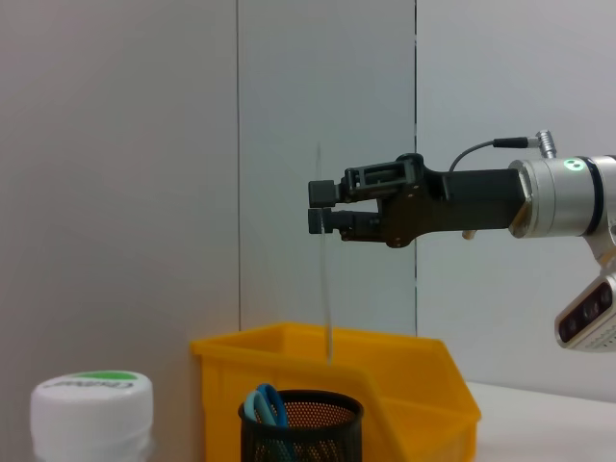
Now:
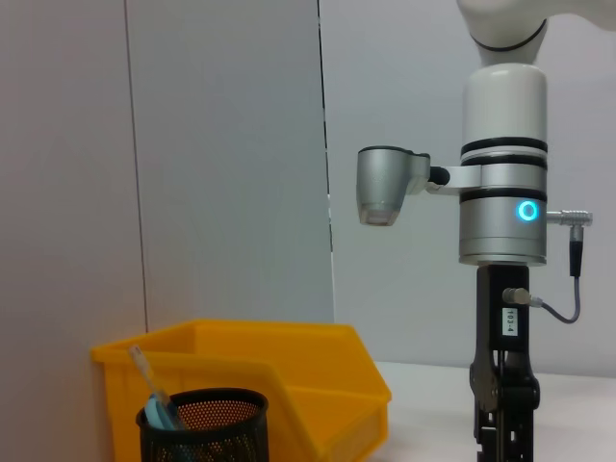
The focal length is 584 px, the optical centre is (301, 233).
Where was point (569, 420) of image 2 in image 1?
out of view
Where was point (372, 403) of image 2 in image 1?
[461, 421]
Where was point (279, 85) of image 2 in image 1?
[376, 96]
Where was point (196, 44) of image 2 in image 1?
[301, 56]
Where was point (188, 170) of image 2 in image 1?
[286, 177]
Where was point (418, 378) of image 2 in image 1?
[503, 401]
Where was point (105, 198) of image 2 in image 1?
[211, 200]
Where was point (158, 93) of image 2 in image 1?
[264, 103]
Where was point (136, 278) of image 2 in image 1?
[233, 278]
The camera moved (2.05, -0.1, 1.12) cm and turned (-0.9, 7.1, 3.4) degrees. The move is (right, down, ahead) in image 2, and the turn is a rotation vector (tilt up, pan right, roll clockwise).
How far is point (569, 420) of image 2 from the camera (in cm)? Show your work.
Same point in image 1: out of view, so can't triangulate
Depth by eye ≈ 60.3 cm
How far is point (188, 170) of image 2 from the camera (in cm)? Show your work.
Same point in image 1: (286, 177)
Lens distortion: small
Without the rotation = (286, 177) rotated by (0.9, -7.1, -3.4) degrees = (209, 170)
Shift in x = 209 - 188 = 21 px
Pixels from centre = 209 - 301 = -92 px
Depth = (focal length * move right - pixels from centre * move ahead) / shift = (584 * 2.05 - (-92) * 1.12) / 21 = (1197.2 - (-103.04)) / 21 = 1300.24 / 21 = 61.9 cm
